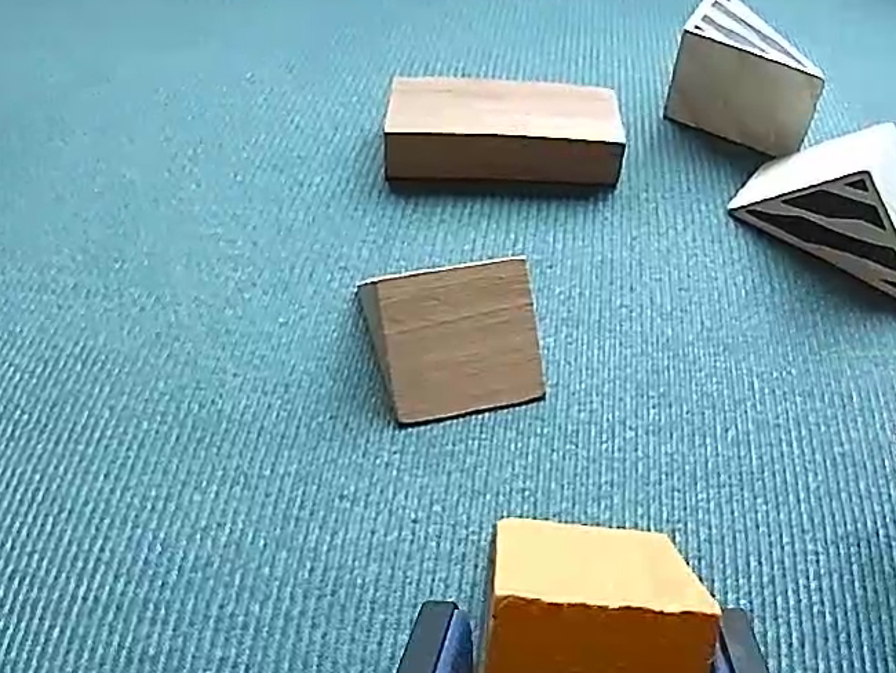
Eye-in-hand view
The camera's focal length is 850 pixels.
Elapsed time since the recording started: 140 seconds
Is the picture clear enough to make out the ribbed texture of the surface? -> Yes, the ribbed texture is clearly visible.
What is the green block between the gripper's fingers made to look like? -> That block is yellow-orange, not green
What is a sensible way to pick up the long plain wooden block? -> Grip it across its narrow sides
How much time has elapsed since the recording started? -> 140 seconds have elapsed since the recording started.
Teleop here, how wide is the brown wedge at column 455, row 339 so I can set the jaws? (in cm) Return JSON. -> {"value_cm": 3.1}
